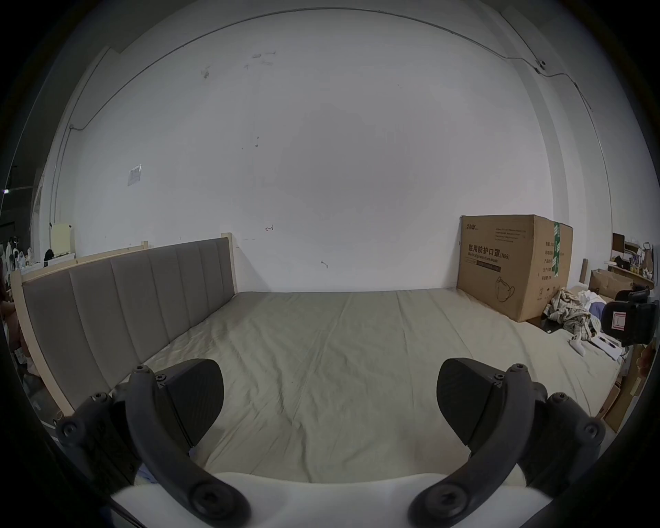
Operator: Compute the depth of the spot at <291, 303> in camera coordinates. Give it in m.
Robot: Somewhere near 0.987 metres.
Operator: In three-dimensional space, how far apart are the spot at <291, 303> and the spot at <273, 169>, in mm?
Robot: Estimated: 789 millimetres.
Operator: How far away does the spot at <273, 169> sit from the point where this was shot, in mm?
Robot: It's roughly 1055 millimetres from the lens.
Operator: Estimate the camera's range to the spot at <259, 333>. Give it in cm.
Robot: It's roughly 67.0 centimetres from the lens.
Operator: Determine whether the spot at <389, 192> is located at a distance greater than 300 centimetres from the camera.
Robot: No.
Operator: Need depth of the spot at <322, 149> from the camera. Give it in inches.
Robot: It's about 40.5 inches away.
